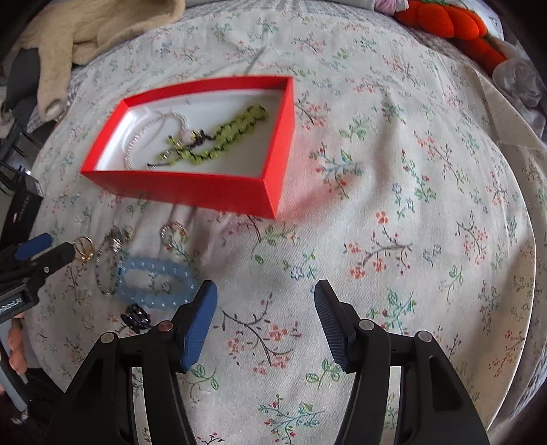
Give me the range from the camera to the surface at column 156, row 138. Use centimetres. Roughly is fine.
15 cm

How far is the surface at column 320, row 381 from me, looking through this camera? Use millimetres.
114 mm

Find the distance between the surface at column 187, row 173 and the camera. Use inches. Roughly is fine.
4 in

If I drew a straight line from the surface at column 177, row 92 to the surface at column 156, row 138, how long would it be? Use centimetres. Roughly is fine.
5 cm

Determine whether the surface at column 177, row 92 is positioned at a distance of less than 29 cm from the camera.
Yes

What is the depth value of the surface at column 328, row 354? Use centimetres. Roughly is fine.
12 cm

